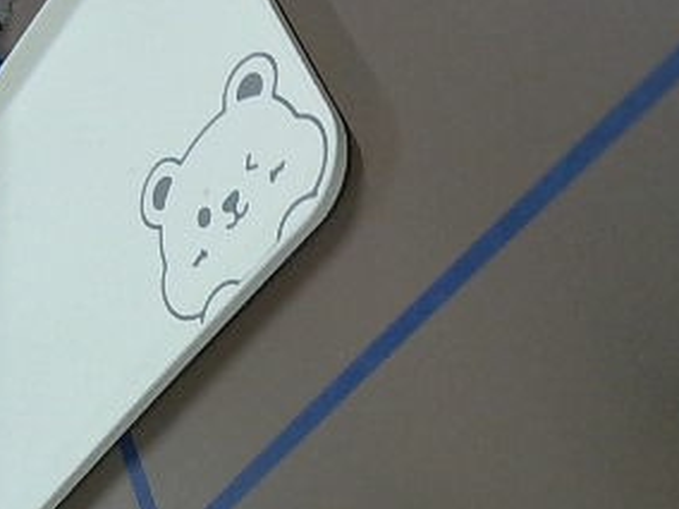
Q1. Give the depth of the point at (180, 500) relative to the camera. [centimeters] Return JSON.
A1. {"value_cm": 47.7}

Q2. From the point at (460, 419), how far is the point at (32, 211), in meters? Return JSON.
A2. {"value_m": 0.328}

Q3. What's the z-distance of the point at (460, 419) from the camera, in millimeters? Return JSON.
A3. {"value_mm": 381}

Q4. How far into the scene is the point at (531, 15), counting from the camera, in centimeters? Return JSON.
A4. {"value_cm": 40.1}

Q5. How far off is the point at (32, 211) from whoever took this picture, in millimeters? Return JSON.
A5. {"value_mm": 618}

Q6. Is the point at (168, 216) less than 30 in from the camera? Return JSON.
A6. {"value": true}

